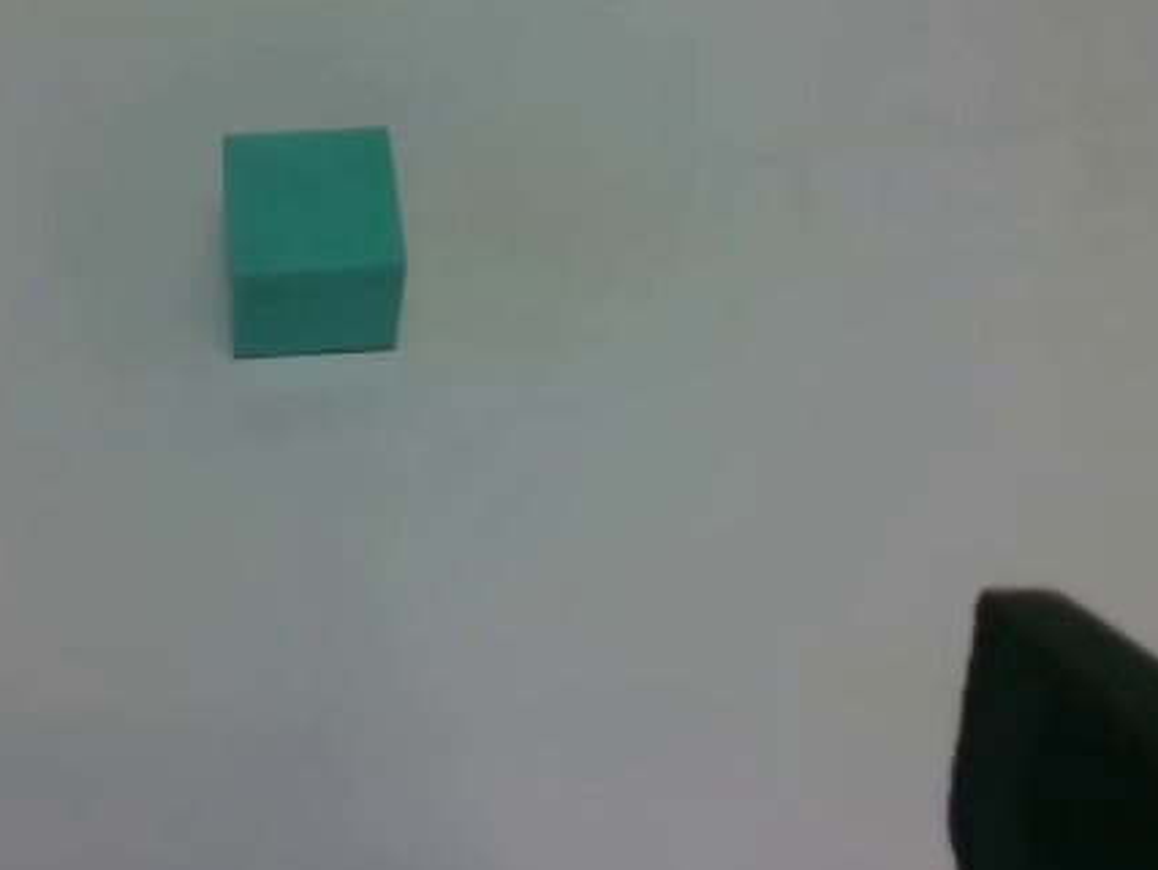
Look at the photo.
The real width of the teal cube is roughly 0.039 m.
